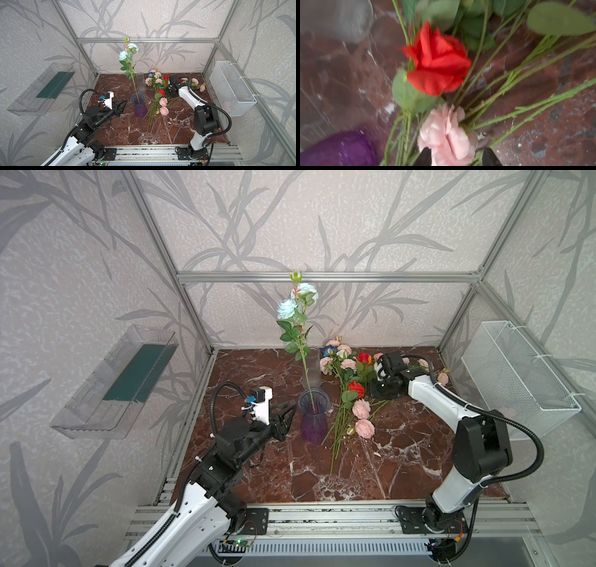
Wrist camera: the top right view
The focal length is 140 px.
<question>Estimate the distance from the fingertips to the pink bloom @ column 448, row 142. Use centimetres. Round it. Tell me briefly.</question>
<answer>About 6 cm from the pink bloom @ column 448, row 142.</answer>
